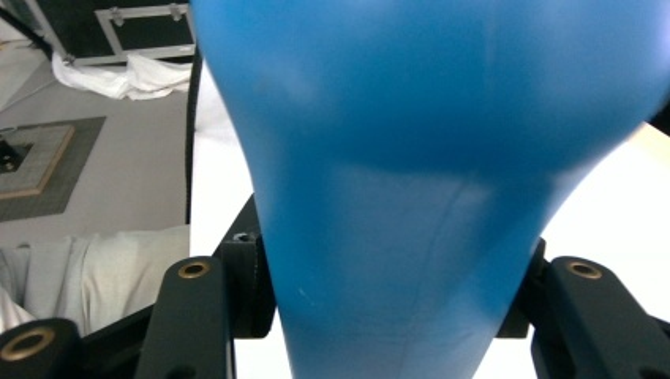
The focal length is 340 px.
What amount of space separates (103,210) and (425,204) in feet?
4.369

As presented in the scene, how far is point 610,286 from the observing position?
65mm

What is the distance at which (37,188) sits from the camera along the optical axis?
3.818ft

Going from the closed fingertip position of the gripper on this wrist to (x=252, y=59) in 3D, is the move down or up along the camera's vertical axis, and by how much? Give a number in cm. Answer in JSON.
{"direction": "up", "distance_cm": 2.1}

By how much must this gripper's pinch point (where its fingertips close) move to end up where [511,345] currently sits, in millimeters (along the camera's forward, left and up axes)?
(134, -119, -106)

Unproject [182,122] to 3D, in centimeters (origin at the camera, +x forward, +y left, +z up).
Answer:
(146.8, 65.1, 28.6)

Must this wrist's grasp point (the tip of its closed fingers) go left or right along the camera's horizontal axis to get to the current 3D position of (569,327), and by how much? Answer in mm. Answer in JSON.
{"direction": "right", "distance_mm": 32}

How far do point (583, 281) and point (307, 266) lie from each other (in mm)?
54

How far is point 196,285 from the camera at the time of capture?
0.066 meters

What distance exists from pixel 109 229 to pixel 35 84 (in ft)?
3.884

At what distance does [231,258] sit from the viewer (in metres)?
0.078

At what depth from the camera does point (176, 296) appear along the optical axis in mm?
62

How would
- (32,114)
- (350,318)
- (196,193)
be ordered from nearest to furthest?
(350,318), (196,193), (32,114)

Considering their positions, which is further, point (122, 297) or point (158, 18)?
point (158, 18)

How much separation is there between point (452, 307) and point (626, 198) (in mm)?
391

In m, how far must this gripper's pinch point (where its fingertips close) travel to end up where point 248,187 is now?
0.266

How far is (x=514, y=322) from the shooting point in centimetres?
8.0

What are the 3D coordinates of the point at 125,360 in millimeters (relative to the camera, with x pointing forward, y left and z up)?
(63, 39, -32)

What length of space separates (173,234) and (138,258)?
0.057 meters

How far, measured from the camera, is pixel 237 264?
7.7cm

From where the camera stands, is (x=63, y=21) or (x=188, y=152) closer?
(x=188, y=152)

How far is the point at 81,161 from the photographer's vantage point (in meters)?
1.290

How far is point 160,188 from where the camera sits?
119.6 cm

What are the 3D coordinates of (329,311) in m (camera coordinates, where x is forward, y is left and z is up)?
(0.067, 0.001, -0.024)

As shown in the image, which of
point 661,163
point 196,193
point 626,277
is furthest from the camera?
point 661,163

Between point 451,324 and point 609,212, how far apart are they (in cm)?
35.9

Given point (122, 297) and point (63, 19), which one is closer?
point (122, 297)
